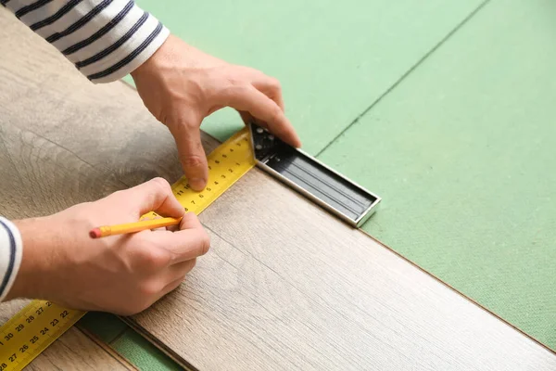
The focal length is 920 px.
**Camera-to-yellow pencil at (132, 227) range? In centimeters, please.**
72.0 cm

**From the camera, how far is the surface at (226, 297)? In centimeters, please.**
78.5 cm

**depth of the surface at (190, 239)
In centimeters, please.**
75.3 cm

